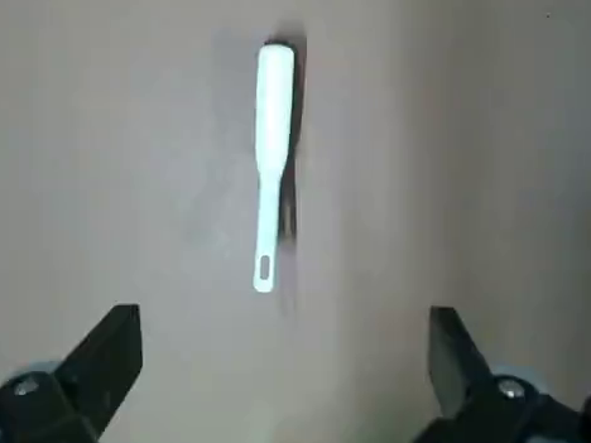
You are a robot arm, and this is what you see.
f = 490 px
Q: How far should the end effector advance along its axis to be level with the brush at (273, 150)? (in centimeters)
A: Something like 41 cm.
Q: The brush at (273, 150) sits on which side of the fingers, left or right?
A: That's left.
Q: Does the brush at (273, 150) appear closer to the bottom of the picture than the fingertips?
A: No.
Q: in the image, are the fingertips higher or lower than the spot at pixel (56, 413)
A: The fingertips are higher in the image.
